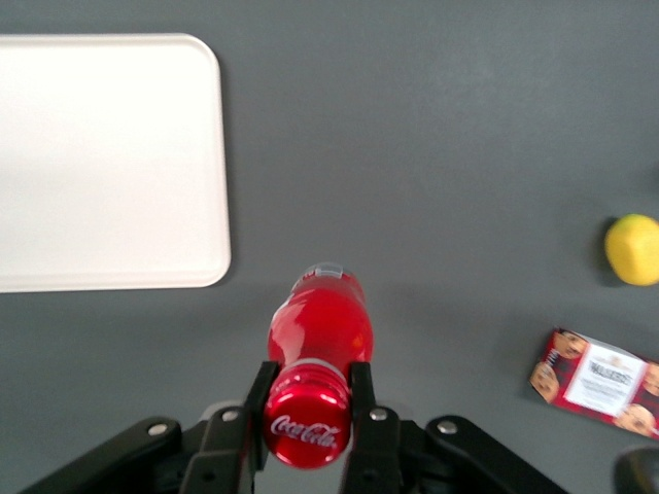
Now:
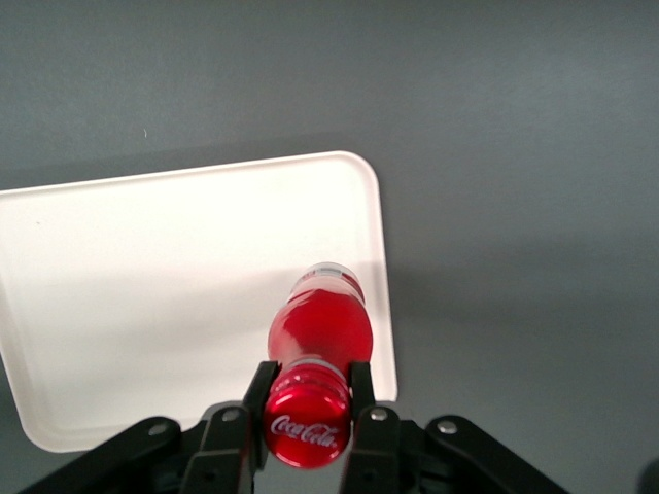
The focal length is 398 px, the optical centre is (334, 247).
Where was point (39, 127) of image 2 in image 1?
out of view
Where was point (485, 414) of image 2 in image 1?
hidden
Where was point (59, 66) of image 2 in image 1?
out of view
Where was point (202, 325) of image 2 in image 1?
[43, 187]
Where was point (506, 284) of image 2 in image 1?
[333, 172]
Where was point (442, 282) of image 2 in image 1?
[273, 165]
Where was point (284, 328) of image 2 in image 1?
moved
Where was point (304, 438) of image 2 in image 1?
moved
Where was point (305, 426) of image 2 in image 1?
moved
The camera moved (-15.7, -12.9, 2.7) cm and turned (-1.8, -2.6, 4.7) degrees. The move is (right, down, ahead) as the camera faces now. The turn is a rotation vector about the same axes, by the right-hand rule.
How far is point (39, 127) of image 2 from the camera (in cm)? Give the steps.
In image 1: out of view, so can't triangulate
Depth by eye ≈ 35.5 cm
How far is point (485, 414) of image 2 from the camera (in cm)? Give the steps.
In image 1: hidden, so can't triangulate
Depth by eye ≈ 41.1 cm
